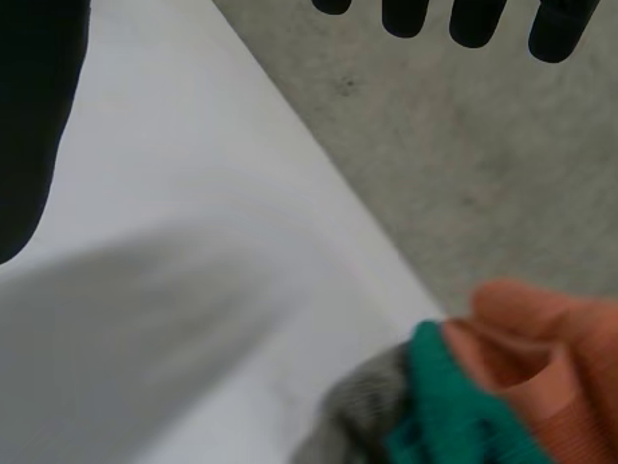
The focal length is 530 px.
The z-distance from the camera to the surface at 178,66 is 18 in.
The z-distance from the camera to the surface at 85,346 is 9 in.
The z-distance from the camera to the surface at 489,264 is 25 in.
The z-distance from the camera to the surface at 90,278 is 9 in.
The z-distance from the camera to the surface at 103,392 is 8 in.
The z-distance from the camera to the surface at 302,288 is 16 in.
